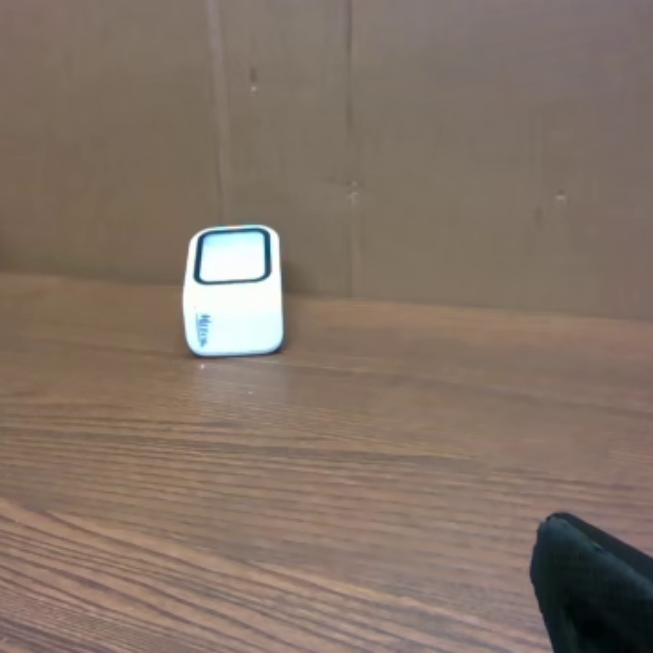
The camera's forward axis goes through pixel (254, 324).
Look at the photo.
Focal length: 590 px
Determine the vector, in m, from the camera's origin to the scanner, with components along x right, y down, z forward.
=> (-0.016, -0.028, 0.525)
